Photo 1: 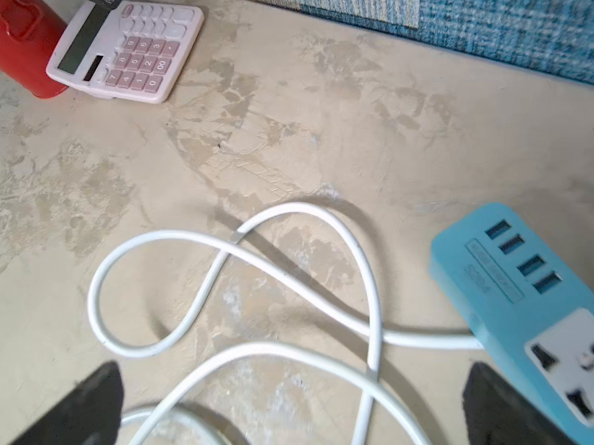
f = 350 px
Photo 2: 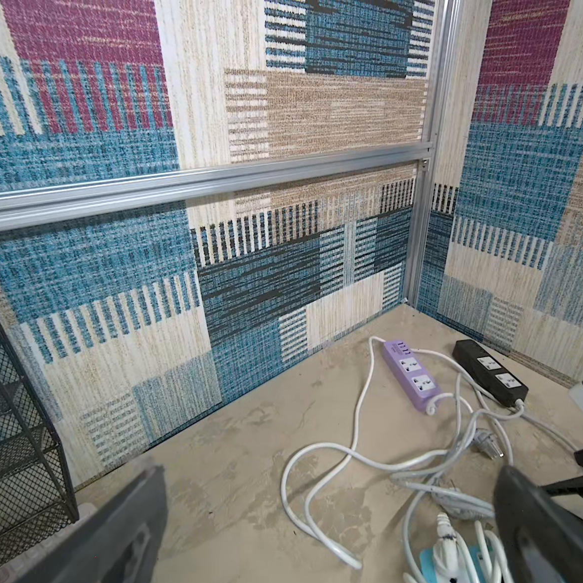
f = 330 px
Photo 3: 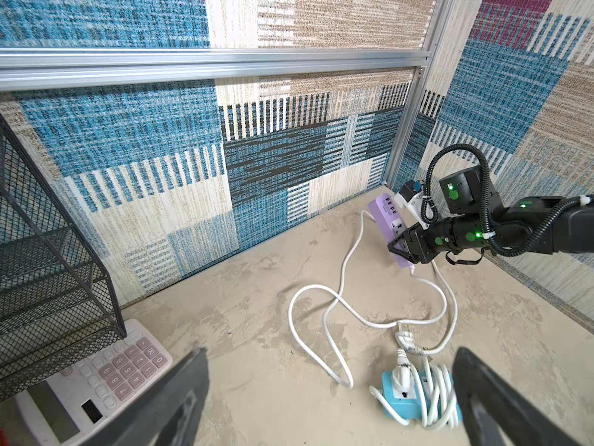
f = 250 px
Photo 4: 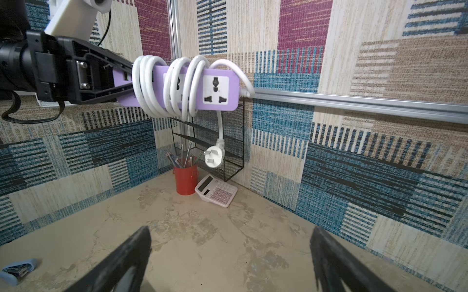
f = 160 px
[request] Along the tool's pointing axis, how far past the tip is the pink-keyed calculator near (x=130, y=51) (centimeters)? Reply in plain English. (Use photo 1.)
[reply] Around 34.3 centimeters to go.
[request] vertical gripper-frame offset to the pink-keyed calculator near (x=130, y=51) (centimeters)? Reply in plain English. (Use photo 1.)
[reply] Nudge it 4.3 centimeters up.
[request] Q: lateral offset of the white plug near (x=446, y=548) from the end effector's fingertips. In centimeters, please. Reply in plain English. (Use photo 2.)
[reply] 12.8 centimeters to the right or so.
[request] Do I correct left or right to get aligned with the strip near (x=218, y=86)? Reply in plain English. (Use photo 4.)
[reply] Confirmed: left.
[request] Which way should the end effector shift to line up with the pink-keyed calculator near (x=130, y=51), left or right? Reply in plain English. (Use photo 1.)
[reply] Left.
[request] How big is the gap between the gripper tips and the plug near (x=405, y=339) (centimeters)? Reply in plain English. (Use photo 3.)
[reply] About 42.9 centimeters from the plug near (x=405, y=339).
